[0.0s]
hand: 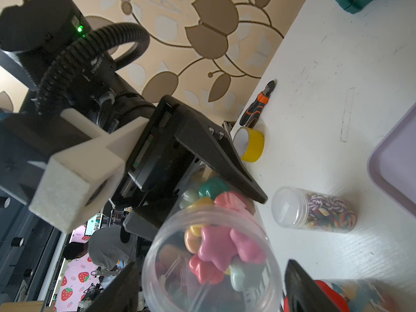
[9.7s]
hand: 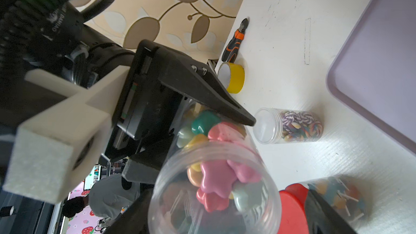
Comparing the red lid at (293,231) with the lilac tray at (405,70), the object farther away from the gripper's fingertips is the lilac tray.
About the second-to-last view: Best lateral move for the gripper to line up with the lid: right.
